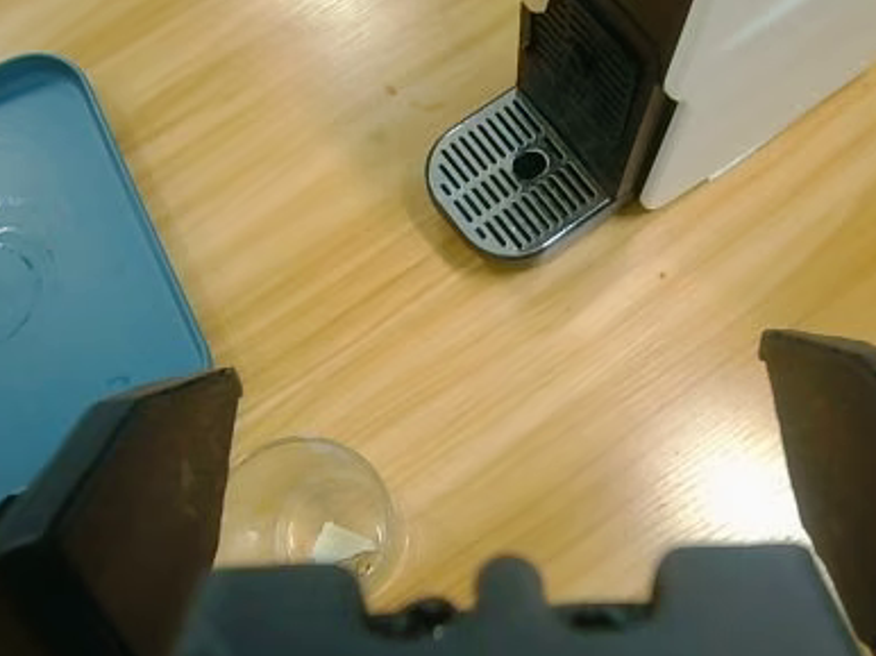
Query: Jaw opening for the ribbed metal drip grille near x=507, y=216? Answer in inches.
Result: 2.8
